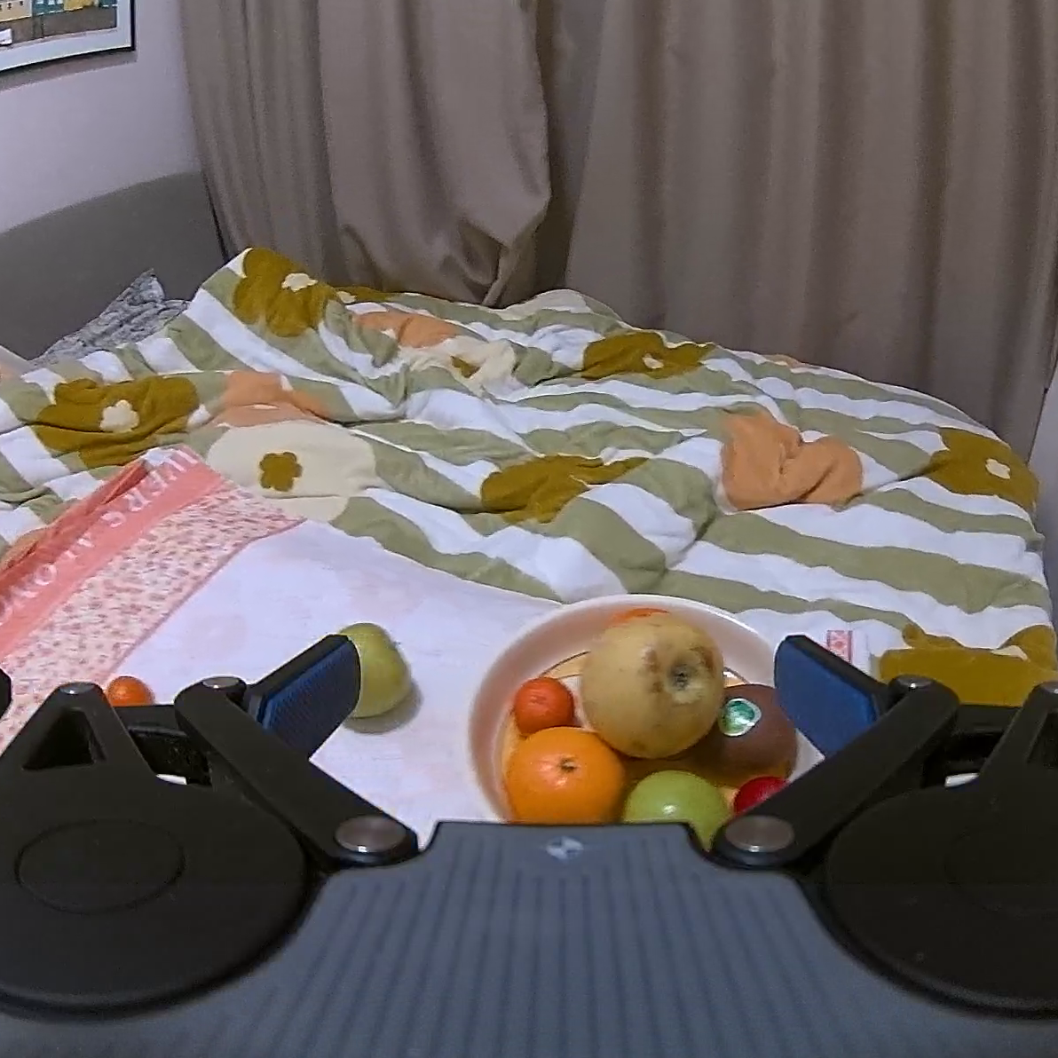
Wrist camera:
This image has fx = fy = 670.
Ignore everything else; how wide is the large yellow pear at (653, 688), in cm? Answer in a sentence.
The real width of the large yellow pear at (653, 688) is roughly 7.0 cm.
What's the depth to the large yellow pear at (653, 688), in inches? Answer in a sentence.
The large yellow pear at (653, 688) is at a depth of 11.2 in.
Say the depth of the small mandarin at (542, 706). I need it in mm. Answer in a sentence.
From the viewpoint of this photo, the small mandarin at (542, 706) is 341 mm away.
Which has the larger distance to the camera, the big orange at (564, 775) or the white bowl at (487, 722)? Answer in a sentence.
Between the big orange at (564, 775) and the white bowl at (487, 722), the object deeper in the scene is the white bowl.
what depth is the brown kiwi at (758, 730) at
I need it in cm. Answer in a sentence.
The brown kiwi at (758, 730) is at a depth of 31.1 cm.
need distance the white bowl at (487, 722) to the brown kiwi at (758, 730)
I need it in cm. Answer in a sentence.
The vector from the white bowl at (487, 722) to the brown kiwi at (758, 730) has a length of 14.5 cm.
